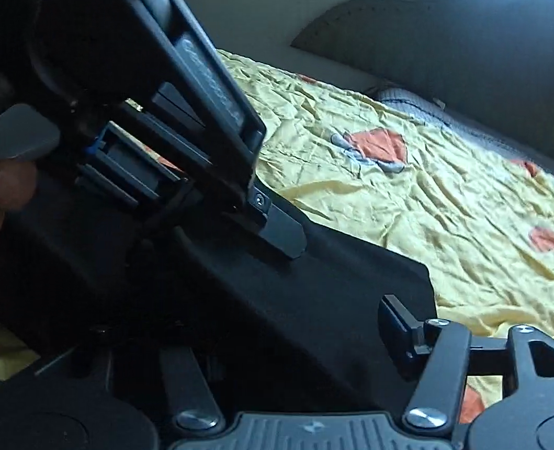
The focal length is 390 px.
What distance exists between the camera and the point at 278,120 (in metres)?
0.478

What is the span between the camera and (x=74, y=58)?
9.4 centimetres

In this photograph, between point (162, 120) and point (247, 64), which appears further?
point (247, 64)

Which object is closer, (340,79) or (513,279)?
(513,279)

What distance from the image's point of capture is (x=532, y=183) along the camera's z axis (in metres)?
0.649

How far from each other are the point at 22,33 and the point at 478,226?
430mm

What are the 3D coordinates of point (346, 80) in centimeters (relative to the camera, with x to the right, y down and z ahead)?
(26.6, -56.7, 144.6)

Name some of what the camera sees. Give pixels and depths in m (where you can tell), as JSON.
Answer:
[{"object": "dark scalloped headboard", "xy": [527, 45], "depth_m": 1.168}, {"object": "bedspread", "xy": [475, 202], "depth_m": 0.457}, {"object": "pants", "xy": [344, 281]}]

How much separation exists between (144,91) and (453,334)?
106mm

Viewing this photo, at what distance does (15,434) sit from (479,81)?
62.80 inches

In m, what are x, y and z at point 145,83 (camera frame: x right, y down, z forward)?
(-0.037, -0.039, 0.101)

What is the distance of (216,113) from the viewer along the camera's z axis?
0.378ft

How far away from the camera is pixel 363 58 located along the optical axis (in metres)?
1.376

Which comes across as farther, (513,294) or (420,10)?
(420,10)

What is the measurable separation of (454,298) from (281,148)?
0.233 metres

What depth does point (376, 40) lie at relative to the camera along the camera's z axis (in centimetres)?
133.3

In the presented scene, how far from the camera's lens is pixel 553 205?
1.859ft

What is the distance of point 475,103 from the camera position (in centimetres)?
132.9
